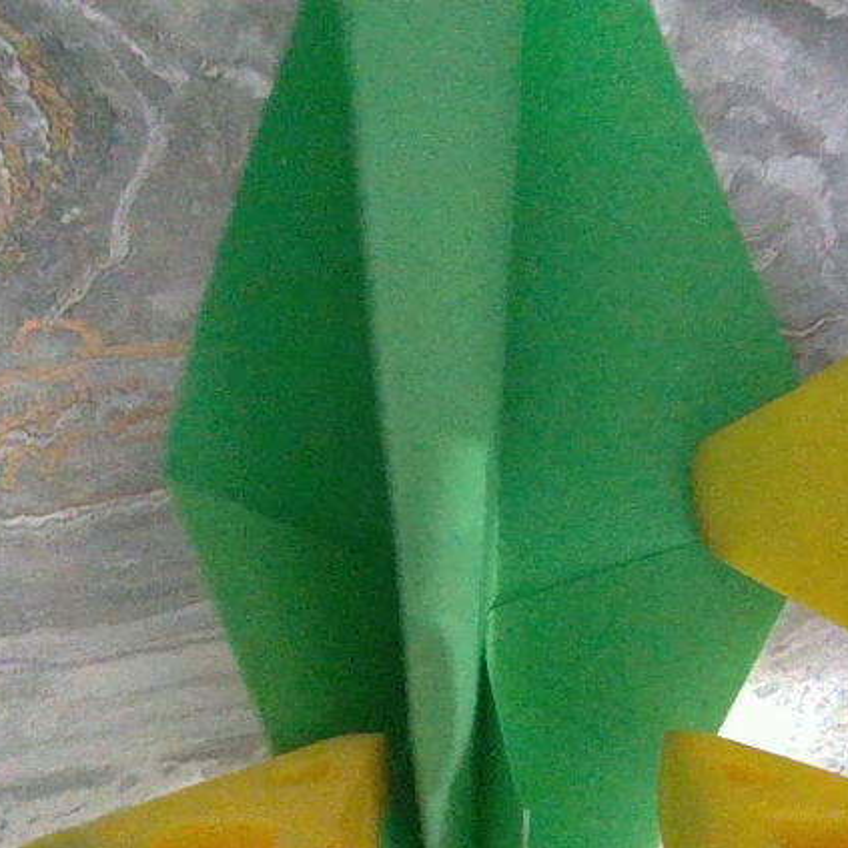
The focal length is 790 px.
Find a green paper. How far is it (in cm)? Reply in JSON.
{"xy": [510, 325], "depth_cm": 11.0}
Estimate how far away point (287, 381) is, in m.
0.106
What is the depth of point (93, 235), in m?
0.099
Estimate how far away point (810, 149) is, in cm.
13.8
